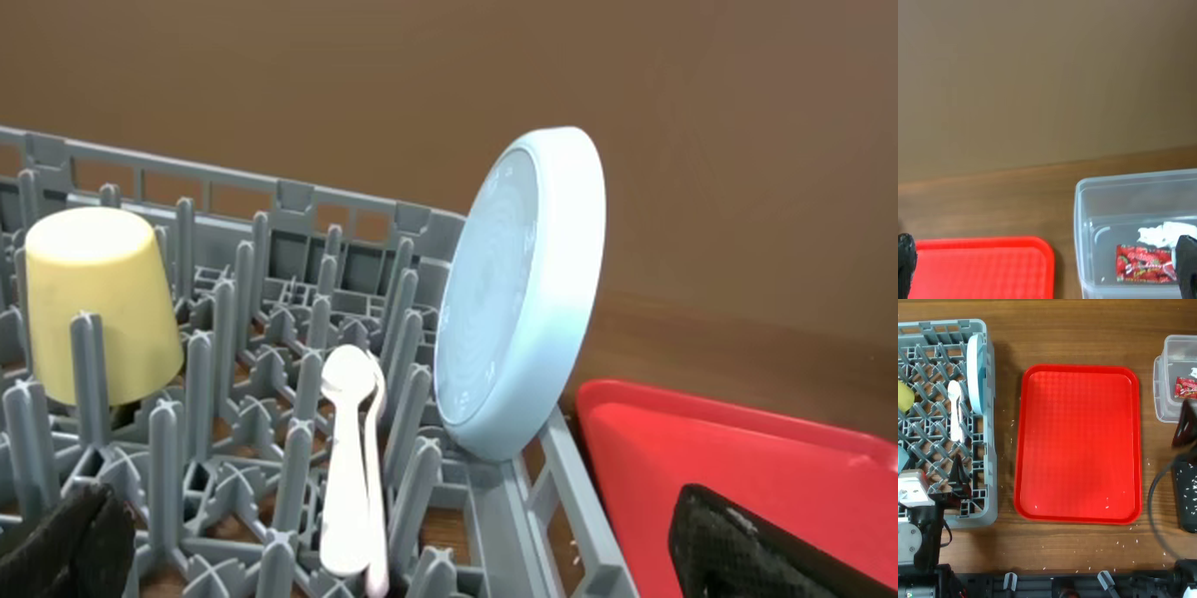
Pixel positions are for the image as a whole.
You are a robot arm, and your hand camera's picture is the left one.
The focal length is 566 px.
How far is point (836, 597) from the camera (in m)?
0.060
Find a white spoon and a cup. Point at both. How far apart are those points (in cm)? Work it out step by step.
White spoon: pixel (351, 455), depth ~ 29.2 cm
Cup: pixel (103, 312), depth ~ 26.3 cm
Difference in the image plane ~ 13.6 cm
Depth difference = 29.2 - 26.3 = 2.9 cm
Distance = sqrt(difference in the image plane**2 + depth difference**2) = sqrt(13.6**2 + 2.9**2) = 13.9 cm
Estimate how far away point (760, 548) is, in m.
0.072
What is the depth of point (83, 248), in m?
0.259
